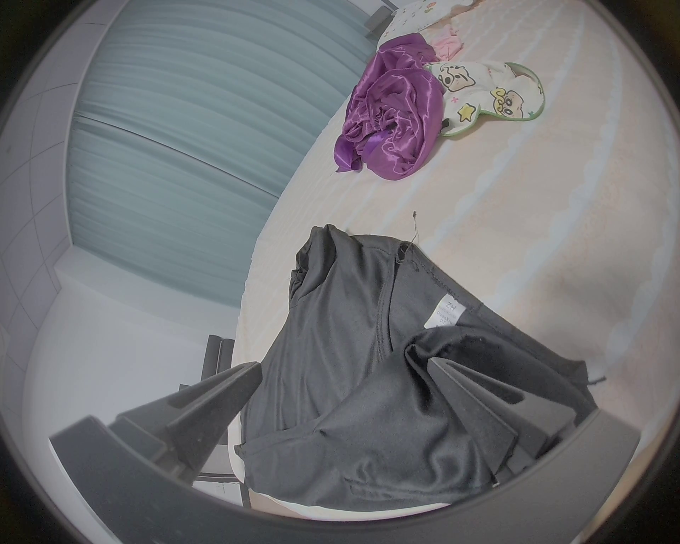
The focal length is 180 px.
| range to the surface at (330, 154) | 54.6cm |
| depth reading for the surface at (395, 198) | 22.2cm |
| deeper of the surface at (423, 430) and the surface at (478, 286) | The surface at (478, 286) |
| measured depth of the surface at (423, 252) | 16.4cm |
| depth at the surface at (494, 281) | 10.6cm |
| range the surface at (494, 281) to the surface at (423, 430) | 11.1cm |
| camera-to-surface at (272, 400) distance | 28.2cm |
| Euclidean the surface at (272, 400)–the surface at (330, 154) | 68.4cm |
